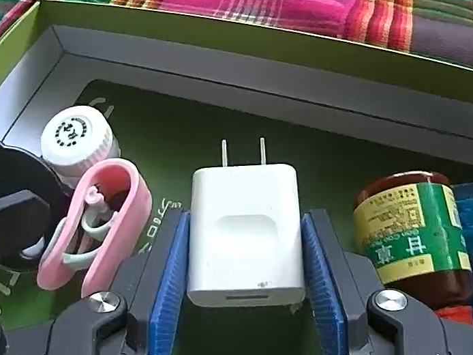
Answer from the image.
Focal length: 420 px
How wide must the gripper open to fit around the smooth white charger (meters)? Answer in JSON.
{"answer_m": 0.030}
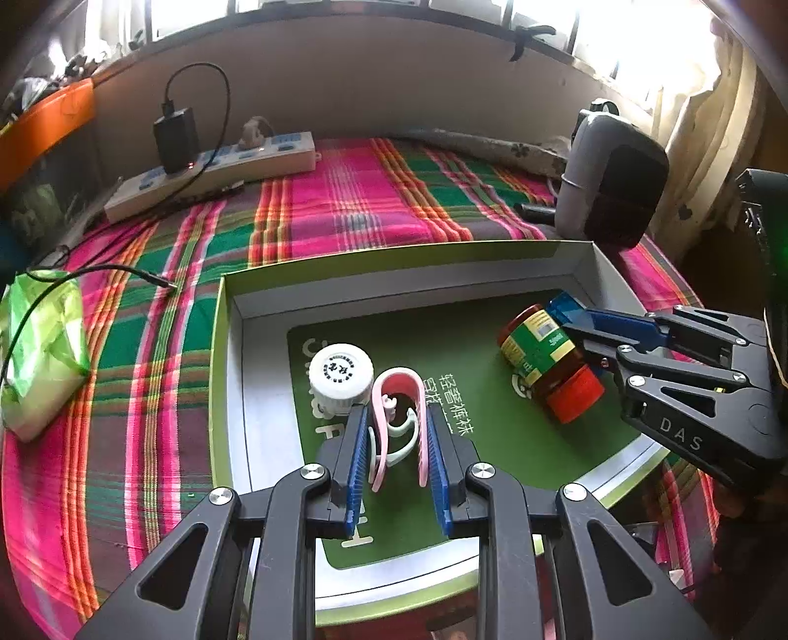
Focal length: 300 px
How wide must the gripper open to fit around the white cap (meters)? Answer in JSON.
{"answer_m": 0.026}
